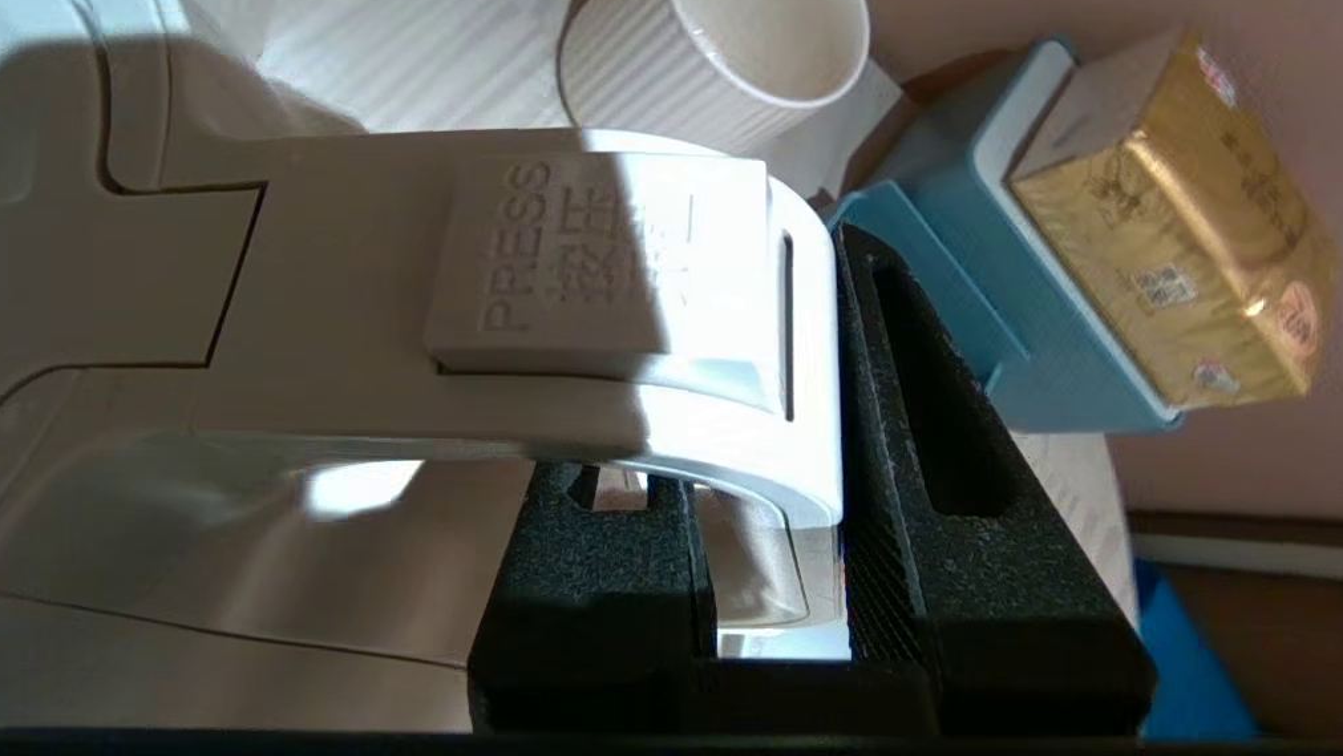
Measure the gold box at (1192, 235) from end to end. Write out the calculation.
True size ≈ 16.6 cm
Edges: (1076, 72), (1304, 392)
Apparent size = √((1304 − 1076)² + (392 − 72)²) = 393 px
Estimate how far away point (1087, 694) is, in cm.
6.4
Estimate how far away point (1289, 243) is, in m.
0.354
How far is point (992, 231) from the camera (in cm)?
36.9
